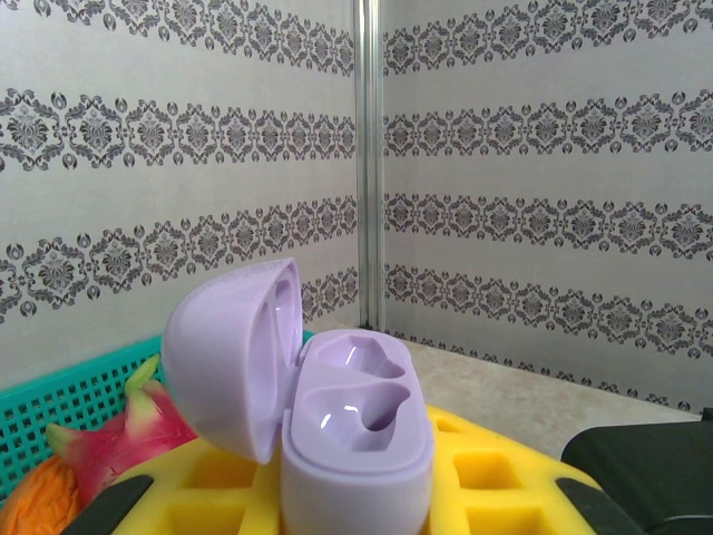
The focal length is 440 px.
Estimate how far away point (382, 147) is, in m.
0.786
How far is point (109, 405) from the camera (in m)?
0.463
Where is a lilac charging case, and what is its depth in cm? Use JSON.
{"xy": [342, 398], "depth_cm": 6.9}
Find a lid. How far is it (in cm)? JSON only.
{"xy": [234, 333], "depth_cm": 5.5}
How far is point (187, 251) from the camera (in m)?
0.544
